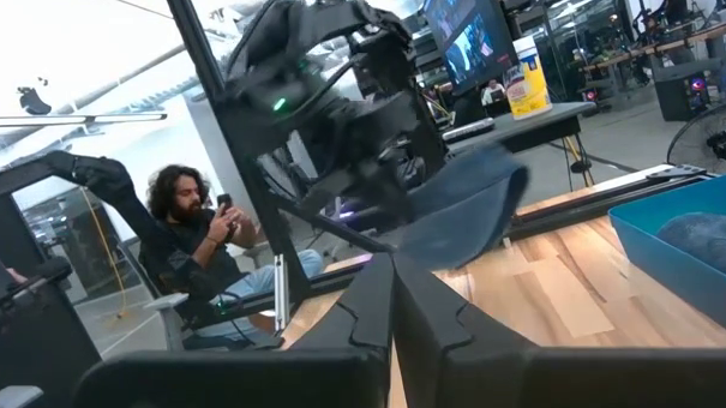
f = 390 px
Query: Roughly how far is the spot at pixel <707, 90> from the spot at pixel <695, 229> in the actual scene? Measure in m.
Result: 4.560 m
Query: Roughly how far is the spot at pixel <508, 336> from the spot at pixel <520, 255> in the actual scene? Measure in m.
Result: 0.620 m
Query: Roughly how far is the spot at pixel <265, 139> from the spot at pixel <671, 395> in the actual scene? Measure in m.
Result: 0.365 m
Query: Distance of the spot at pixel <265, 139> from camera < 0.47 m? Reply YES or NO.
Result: YES
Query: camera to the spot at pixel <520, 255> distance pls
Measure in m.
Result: 0.635 m
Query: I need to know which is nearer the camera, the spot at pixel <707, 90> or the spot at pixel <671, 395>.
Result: the spot at pixel <671, 395>
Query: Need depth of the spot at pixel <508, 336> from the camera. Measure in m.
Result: 0.063 m
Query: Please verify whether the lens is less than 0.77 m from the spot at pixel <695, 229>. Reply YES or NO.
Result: YES
